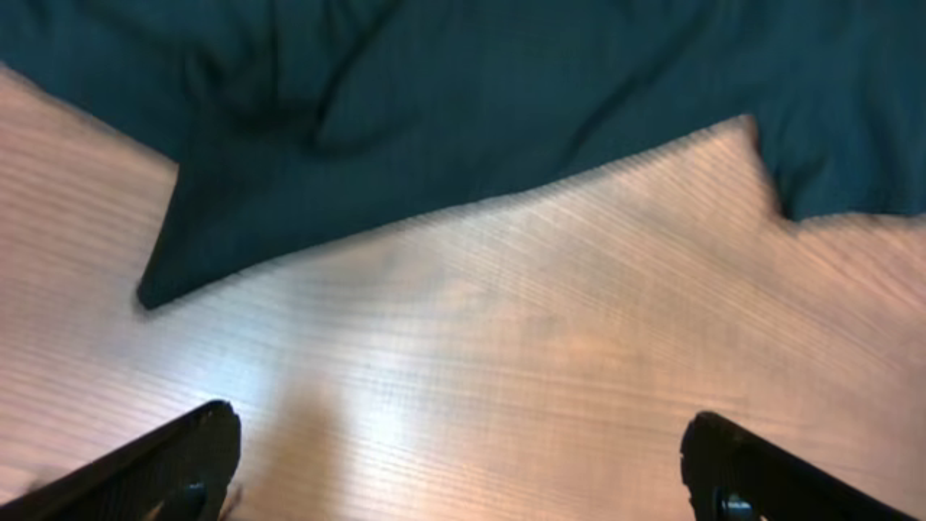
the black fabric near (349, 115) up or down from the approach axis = up
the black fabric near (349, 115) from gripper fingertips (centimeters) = 18.1
